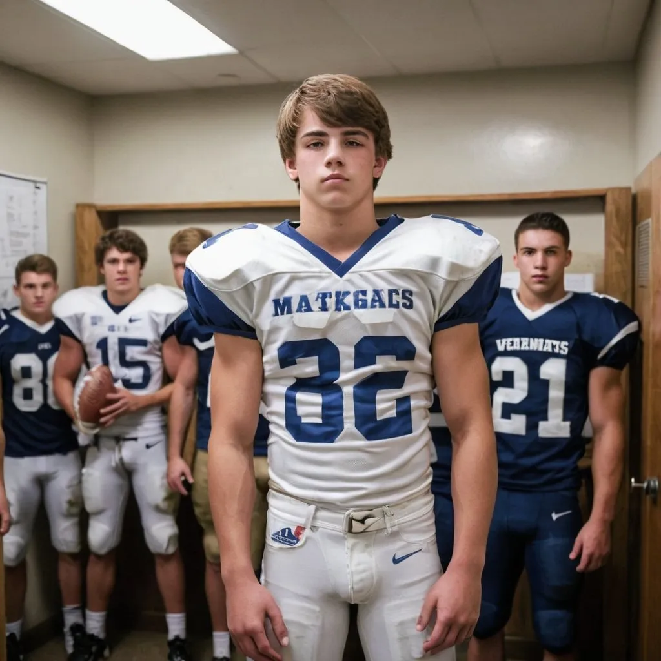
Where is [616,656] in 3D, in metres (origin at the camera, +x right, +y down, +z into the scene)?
(1.00, 1.15, 2.66)

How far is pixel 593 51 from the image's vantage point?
2.65 meters

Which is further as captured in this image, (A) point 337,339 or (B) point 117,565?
(B) point 117,565

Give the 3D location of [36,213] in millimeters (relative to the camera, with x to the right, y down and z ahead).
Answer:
(-1147, -457, 2949)

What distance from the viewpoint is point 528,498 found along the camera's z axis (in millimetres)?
2139

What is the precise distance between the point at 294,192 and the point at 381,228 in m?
1.90

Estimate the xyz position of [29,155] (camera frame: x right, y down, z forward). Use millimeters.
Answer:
(-1163, -674, 2918)

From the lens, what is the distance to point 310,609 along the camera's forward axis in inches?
49.2

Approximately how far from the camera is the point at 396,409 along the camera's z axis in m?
1.26

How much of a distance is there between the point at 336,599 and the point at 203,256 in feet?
2.04

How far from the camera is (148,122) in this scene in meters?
3.29

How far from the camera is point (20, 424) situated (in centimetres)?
266

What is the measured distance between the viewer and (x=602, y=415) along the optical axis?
2.16m

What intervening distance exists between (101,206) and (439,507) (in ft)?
6.25

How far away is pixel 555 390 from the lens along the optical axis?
2.16 m

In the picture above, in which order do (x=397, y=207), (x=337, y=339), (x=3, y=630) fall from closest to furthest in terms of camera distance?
(x=337, y=339)
(x=3, y=630)
(x=397, y=207)

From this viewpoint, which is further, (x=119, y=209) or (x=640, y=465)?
(x=119, y=209)

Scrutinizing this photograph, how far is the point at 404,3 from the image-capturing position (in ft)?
7.18

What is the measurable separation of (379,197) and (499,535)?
55.3 inches

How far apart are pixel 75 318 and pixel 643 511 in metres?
1.96

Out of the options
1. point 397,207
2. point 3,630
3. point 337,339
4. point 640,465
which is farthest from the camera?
point 397,207

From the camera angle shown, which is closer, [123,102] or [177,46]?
[177,46]

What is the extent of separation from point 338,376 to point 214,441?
0.25m
